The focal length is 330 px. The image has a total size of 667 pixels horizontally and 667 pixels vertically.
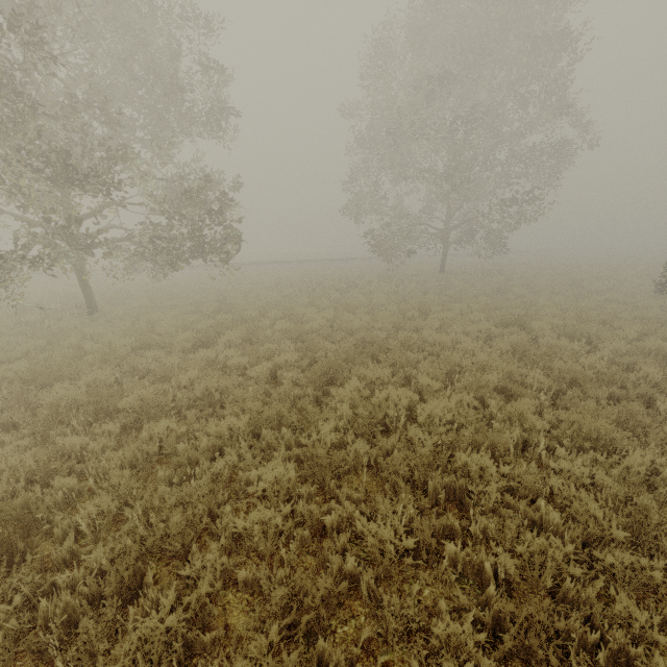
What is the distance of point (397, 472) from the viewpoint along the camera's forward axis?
190 inches

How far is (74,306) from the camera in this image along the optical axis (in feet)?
47.9

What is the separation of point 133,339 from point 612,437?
36.9ft

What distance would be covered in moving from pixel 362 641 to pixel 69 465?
15.1 feet

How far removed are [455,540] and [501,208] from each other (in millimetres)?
22065

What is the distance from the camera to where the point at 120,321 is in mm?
12000

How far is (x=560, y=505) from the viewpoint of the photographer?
14.1ft

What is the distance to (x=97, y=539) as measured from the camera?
13.0ft

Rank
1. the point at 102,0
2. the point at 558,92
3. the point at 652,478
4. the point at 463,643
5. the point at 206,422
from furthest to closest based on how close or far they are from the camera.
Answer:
the point at 558,92 → the point at 102,0 → the point at 206,422 → the point at 652,478 → the point at 463,643

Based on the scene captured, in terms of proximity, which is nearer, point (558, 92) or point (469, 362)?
point (469, 362)

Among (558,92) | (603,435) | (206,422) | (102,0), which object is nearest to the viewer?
(603,435)

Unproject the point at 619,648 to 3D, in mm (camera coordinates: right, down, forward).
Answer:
(2341, 2579, 2729)

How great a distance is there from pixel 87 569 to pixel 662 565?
18.9 feet

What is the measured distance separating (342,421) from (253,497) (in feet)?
6.07

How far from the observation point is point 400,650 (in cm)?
288

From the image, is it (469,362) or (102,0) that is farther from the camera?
(102,0)

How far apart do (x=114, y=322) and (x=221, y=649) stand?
12.3 m

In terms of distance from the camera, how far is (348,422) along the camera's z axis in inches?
240

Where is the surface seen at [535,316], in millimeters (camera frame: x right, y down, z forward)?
(8159, -696, 13492)

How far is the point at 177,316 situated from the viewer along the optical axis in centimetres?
1414

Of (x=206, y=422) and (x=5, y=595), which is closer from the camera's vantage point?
(x=5, y=595)
